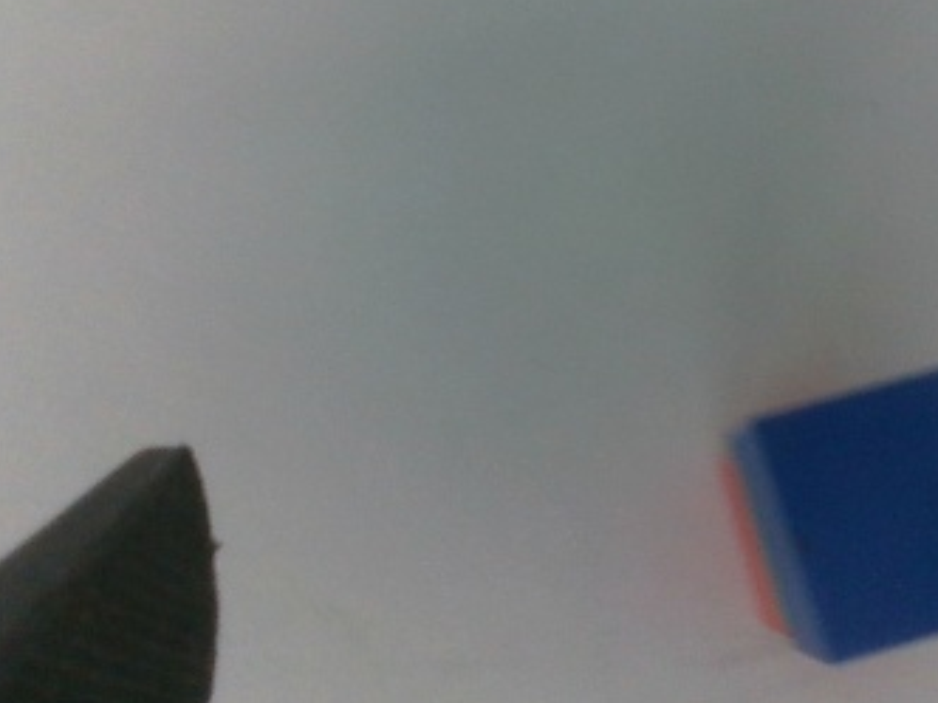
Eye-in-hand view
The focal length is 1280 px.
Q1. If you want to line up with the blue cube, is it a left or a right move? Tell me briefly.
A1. That's right.

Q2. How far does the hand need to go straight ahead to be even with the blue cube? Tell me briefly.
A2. Around 155 millimetres to go.

